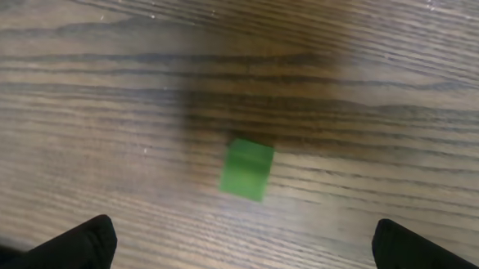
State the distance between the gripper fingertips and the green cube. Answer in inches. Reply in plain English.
Estimated at 2.0 in.

